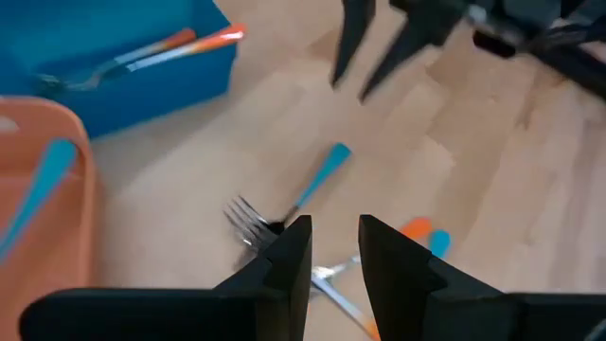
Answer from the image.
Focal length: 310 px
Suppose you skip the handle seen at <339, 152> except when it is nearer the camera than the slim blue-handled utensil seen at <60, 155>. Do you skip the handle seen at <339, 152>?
Yes.
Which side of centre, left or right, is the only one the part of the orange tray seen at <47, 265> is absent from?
Right.
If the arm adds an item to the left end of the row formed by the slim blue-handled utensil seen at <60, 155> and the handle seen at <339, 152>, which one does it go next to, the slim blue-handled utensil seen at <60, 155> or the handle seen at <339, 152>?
The slim blue-handled utensil.
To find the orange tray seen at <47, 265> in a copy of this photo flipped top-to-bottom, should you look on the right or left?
Left.
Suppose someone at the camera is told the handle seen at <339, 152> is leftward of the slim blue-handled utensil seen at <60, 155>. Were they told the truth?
No.
